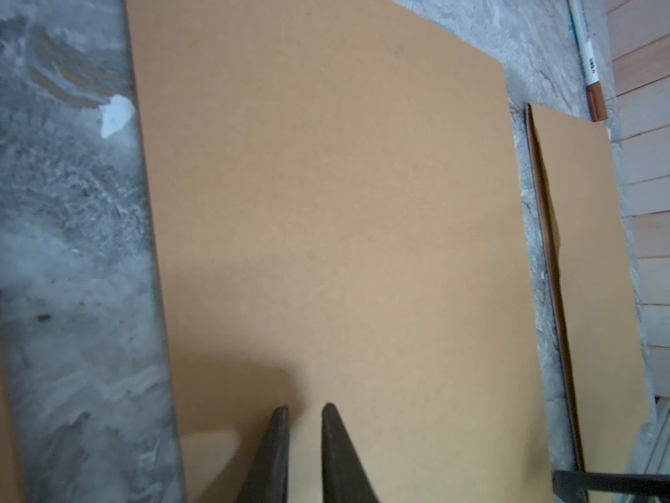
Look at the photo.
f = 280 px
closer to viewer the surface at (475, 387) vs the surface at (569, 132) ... the surface at (475, 387)
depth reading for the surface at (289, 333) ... 4 inches
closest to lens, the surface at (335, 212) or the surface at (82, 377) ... the surface at (82, 377)
